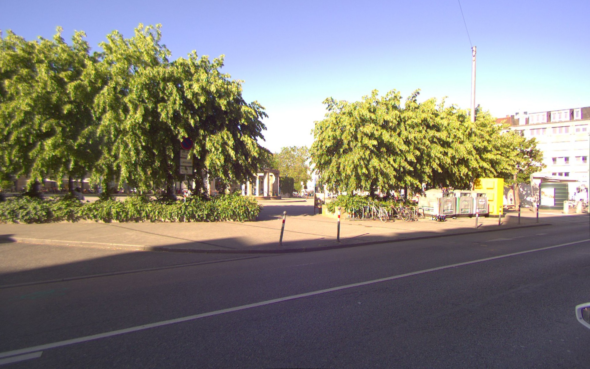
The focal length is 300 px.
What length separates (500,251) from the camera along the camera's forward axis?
770 cm

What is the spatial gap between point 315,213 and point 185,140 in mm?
8020

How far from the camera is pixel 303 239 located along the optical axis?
955 centimetres

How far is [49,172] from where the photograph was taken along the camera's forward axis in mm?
11947

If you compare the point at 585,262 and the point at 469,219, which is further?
the point at 469,219

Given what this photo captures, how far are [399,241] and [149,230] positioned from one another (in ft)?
27.5

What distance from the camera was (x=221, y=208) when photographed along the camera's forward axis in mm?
13756

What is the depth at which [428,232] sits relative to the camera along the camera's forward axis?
11.5 meters

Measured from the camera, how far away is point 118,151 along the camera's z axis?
37.7ft

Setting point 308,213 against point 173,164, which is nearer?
point 173,164

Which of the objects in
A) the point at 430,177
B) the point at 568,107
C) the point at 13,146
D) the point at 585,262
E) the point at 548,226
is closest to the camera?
the point at 585,262

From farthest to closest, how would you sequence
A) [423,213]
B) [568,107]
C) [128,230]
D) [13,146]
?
[568,107] > [423,213] > [13,146] > [128,230]

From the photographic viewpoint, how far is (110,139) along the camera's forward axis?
1242 cm

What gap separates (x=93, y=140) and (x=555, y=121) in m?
83.4

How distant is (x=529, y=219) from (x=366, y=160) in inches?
391

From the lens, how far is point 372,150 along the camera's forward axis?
16274mm

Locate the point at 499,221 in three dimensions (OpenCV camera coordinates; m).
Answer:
(10.46, 1.71, 15.64)

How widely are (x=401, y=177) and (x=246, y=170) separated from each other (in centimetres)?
888

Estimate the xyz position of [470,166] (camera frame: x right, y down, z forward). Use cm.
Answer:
(1118, -127, 1957)

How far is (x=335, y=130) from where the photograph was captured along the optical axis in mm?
15881

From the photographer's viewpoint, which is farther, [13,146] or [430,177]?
[430,177]

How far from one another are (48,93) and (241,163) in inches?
304

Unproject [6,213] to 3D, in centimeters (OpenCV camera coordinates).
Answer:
(-1115, 98, 1161)
